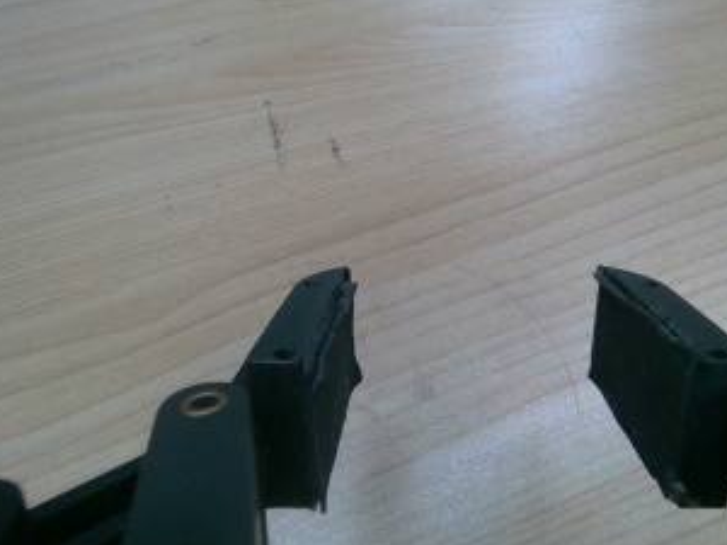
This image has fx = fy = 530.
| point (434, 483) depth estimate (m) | 0.13 |
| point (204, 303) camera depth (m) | 0.17 |
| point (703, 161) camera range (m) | 0.18 |
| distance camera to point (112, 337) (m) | 0.17 |
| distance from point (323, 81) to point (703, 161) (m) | 0.15 |
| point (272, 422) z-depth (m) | 0.07 |
